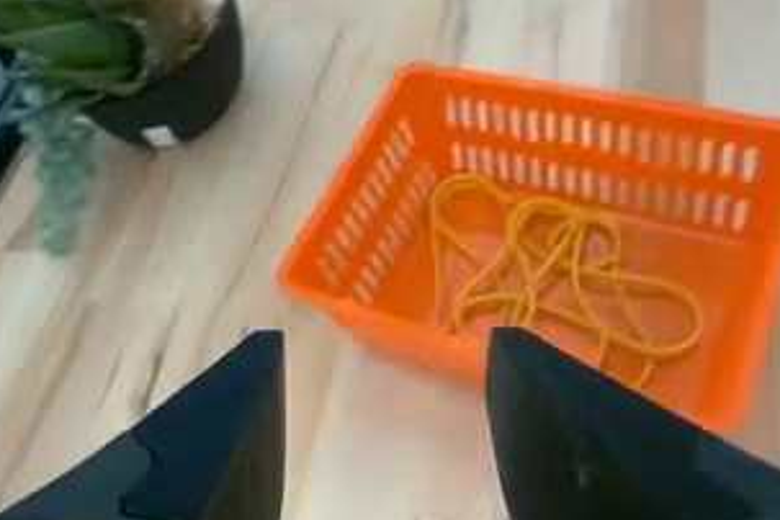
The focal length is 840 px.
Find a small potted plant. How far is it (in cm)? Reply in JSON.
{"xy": [109, 29], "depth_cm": 36.8}
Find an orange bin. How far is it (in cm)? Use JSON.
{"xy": [698, 173], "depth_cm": 29.8}
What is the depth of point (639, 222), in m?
0.326
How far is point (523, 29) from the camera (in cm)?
41.4
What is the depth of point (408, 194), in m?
0.350
